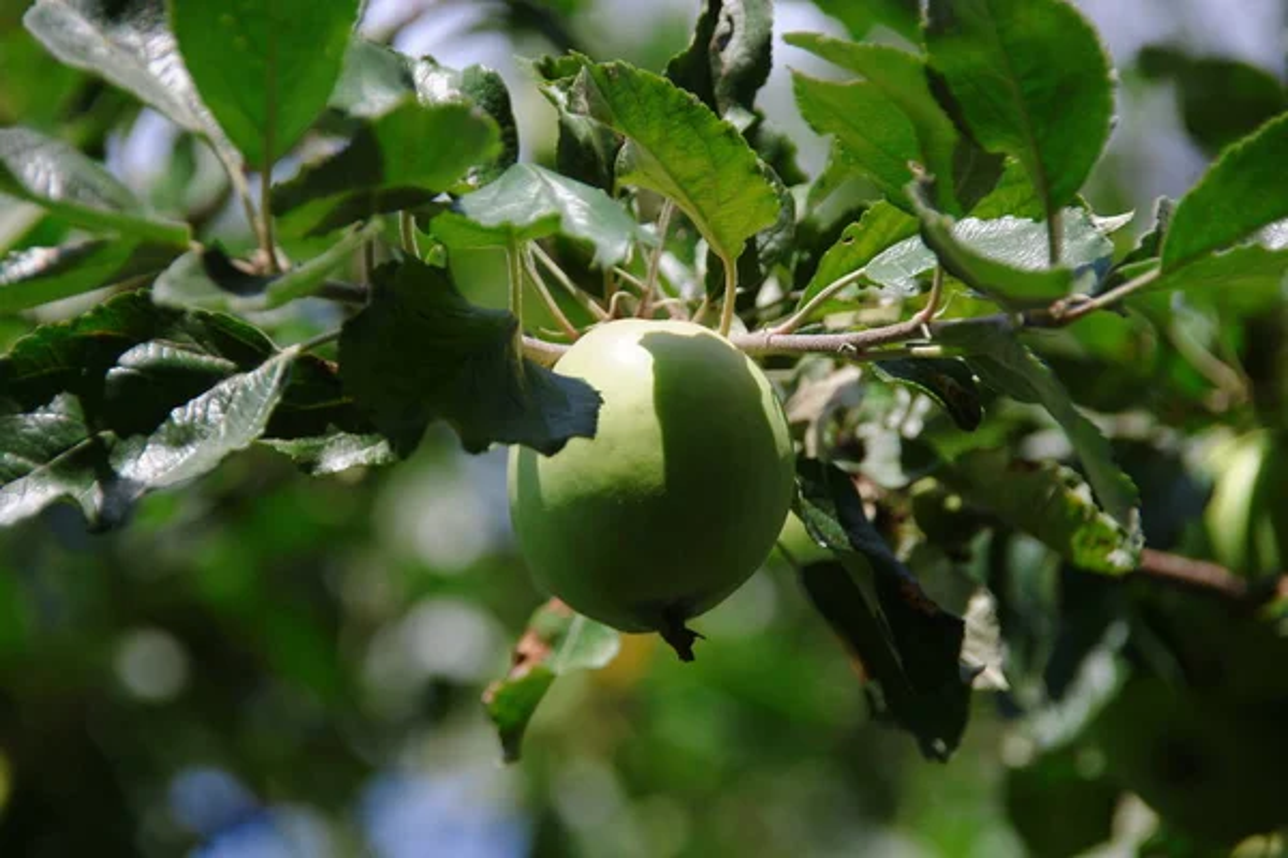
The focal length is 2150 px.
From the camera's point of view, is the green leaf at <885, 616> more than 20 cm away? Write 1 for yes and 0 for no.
1
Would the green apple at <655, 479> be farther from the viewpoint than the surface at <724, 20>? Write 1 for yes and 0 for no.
0
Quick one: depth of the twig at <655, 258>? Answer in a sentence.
It's roughly 45.5 cm from the lens.
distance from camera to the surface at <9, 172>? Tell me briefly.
Maybe 37.8 cm.
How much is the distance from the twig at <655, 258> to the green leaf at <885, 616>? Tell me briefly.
9.8 cm
